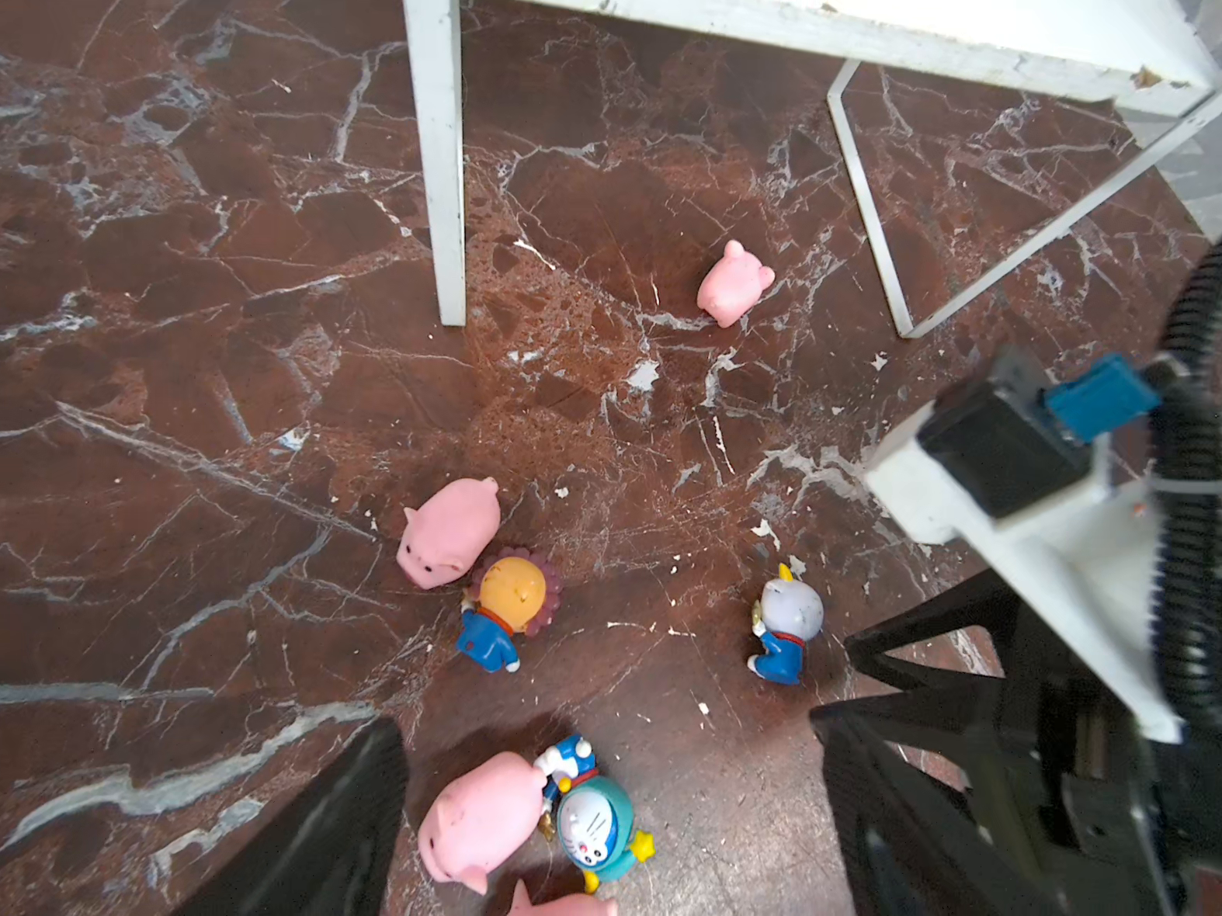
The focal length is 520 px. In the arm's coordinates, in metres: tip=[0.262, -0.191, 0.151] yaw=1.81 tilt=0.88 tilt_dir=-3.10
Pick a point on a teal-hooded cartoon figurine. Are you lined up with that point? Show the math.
Teal-hooded cartoon figurine: pixel (596, 824)
Where the gripper would land if it went straight down: (533, 709)
Error right in the image ≈ 0.022 m
Error up in the image ≈ -0.035 m
Image right, in the arm's axes = (cos(yaw), sin(yaw)) = (cos(1.81), sin(1.81)) = (-0.237, 0.972)
Image up, in the arm's axes = (-sin(yaw), cos(yaw)) = (-0.972, -0.237)
Move = error right × image right + error up × image up = 0.022 × (-0.237, 0.972) + (-0.035) × (-0.972, -0.237) = (0.029, 0.030) m
Target = tip + move = (0.262, -0.191) + (0.029, 0.030) = (0.291, -0.161) m
Distance to move = √(0.029² + 0.030²) = 0.042 m
Lined up (within 0.02 m)? 0.042 ≥ 0.02, so no
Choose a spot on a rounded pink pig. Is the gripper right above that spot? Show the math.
Rounded pink pig: pixel (481, 820)
Where the gripper would land if it went straight down: (533, 709)
Error right in the image ≈ -0.019 m
Error up in the image ≈ -0.032 m
Image right, in the arm's axes = (cos(yaw), sin(yaw)) = (cos(1.81), sin(1.81)) = (-0.237, 0.972)
Image up, in the arm's axes = (-sin(yaw), cos(yaw)) = (-0.972, -0.237)
Move = error right × image right + error up × image up = -0.019 × (-0.237, 0.972) + (-0.032) × (-0.972, -0.237) = (0.036, -0.011) m
Target = tip + move = (0.262, -0.191) + (0.036, -0.011) = (0.298, -0.202) m
Distance to move = √(0.036² + (-0.011)²) = 0.038 m
Lined up (within 0.02 m)? 0.038 ≥ 0.02, so no
